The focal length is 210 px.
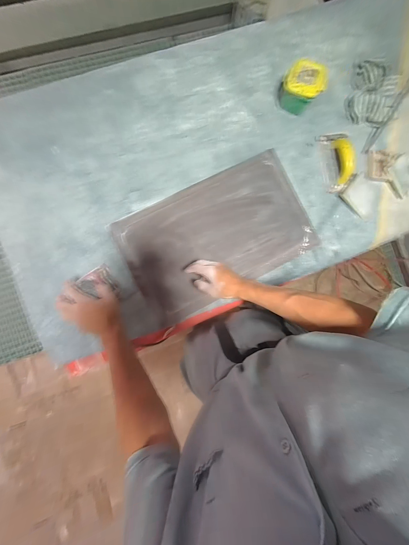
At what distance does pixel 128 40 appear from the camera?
4.699 ft

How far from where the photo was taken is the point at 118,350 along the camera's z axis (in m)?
0.418

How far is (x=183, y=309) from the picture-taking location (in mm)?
623

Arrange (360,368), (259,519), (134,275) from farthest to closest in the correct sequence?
1. (134,275)
2. (360,368)
3. (259,519)

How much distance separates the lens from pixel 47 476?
126.9 centimetres

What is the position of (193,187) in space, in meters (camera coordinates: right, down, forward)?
(-0.033, -0.261, 0.635)

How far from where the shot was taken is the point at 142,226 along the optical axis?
59.9cm

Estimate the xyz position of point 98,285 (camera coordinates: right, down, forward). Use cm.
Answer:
(-25.4, 3.1, 49.5)

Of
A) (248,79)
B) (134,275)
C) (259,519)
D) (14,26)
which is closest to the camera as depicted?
(259,519)

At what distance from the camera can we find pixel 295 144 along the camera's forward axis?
2.224ft

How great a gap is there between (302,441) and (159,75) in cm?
91.5

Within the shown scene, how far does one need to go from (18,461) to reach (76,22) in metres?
2.768

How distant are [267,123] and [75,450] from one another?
200.8 cm

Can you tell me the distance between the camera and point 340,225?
0.670 m

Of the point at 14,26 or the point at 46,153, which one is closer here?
the point at 46,153

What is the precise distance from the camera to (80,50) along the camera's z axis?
1.393 m

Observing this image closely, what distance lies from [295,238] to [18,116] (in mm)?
869

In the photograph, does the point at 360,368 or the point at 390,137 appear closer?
the point at 360,368

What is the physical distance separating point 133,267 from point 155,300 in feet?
0.369

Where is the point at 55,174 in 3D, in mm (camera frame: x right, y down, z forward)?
(-430, -283, 597)

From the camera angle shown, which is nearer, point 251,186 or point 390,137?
point 251,186

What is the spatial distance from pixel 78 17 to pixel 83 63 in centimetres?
21.4

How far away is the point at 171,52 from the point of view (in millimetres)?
648
